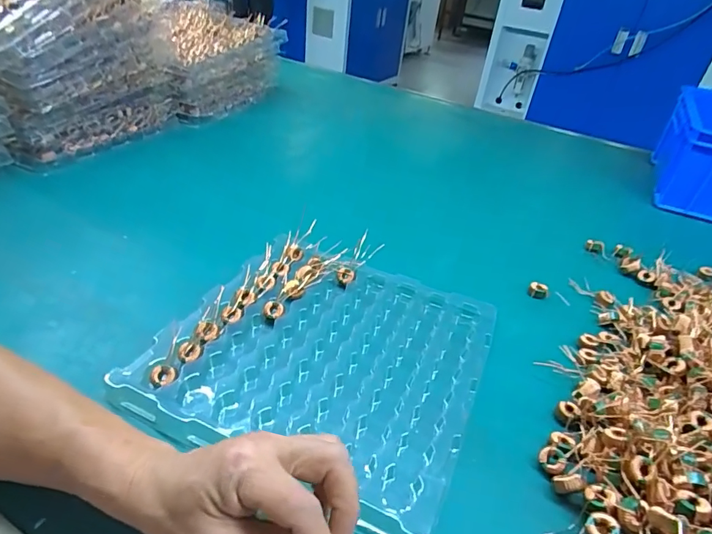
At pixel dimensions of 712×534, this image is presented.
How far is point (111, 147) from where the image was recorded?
76.8 centimetres

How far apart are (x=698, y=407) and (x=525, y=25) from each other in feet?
7.710

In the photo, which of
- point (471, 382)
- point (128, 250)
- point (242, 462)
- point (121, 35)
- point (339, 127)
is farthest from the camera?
point (339, 127)

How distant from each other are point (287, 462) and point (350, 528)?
5.1cm

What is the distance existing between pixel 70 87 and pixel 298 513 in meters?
0.744

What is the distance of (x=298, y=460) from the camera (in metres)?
0.250

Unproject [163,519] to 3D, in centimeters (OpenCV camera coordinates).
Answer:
(-10.8, 14.1, 24.0)

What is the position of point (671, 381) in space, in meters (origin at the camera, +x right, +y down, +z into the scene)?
(0.302, 0.111, 0.428)

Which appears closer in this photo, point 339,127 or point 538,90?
point 339,127

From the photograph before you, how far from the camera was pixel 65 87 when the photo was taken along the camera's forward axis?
0.694 meters

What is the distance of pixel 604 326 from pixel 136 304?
52.2 cm

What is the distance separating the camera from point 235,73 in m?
0.967

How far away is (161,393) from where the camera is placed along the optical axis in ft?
1.227

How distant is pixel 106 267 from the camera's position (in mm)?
527

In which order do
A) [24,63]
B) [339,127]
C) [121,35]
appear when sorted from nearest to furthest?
[24,63], [121,35], [339,127]

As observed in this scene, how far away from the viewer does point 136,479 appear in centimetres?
25.9

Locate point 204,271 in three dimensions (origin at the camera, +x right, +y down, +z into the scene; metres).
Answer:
(-0.187, 0.007, 0.548)

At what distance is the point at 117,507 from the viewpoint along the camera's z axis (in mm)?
258

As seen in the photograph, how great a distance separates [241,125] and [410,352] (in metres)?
0.696

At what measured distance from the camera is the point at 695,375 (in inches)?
16.62

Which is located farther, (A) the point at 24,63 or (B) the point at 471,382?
(A) the point at 24,63

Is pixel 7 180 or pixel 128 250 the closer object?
pixel 128 250

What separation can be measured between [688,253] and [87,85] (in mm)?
1127
